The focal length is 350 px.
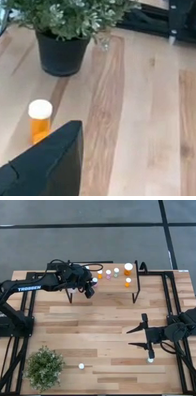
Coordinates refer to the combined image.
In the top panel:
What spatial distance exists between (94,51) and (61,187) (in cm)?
55.1

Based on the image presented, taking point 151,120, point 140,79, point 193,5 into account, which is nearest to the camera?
point 151,120

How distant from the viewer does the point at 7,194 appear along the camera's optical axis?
0.063 metres

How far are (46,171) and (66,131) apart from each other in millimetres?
25

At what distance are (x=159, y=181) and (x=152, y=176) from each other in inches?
0.40

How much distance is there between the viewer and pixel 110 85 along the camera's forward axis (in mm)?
561

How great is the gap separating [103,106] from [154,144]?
96mm

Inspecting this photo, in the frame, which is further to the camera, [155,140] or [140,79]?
[140,79]

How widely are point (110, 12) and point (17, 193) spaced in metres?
0.412

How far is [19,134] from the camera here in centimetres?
46.3

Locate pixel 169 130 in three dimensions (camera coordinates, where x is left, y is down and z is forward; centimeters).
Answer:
(-10.4, 4.6, 50.0)

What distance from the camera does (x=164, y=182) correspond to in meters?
0.433

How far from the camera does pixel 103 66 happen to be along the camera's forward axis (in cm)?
59.2

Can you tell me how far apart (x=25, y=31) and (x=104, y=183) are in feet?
1.136

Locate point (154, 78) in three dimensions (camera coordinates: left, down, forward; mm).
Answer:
(-97, -33, 587)

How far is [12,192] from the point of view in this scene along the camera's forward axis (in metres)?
0.064

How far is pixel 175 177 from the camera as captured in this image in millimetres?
440

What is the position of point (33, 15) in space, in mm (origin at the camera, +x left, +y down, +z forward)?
(86, -112, 470)

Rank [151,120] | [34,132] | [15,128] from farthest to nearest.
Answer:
[151,120] > [15,128] > [34,132]

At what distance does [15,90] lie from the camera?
523 mm

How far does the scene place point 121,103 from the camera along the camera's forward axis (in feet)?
1.742

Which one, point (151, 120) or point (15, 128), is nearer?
point (15, 128)

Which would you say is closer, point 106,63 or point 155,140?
point 155,140
